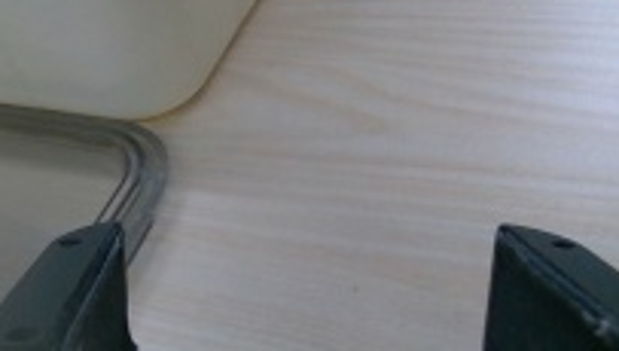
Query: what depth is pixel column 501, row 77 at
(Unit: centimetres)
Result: 22.9 centimetres
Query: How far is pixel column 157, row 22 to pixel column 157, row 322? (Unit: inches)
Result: 3.6 inches
